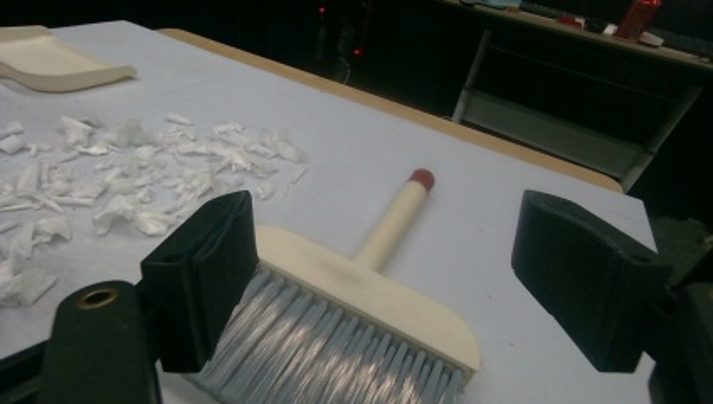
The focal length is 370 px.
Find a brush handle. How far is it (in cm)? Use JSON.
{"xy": [379, 244], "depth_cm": 26.4}
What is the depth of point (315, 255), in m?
0.22
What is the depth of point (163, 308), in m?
0.06
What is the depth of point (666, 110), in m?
1.37
